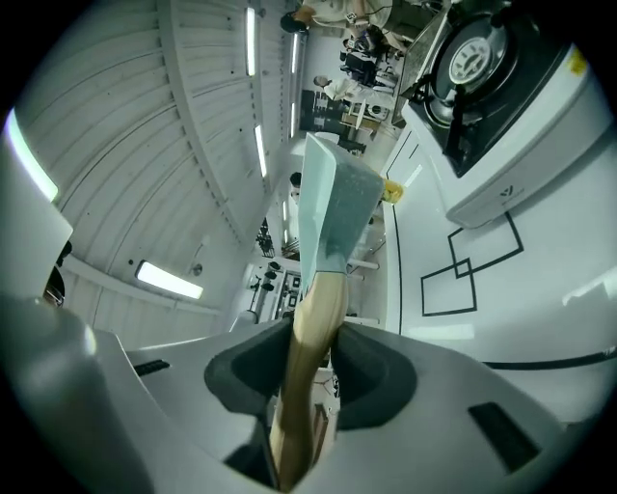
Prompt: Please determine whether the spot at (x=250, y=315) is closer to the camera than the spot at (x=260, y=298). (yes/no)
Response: Yes.

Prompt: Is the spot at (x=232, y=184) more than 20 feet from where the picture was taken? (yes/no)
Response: No.

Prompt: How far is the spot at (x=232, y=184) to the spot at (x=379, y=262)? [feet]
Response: Roughly 10.9 feet.

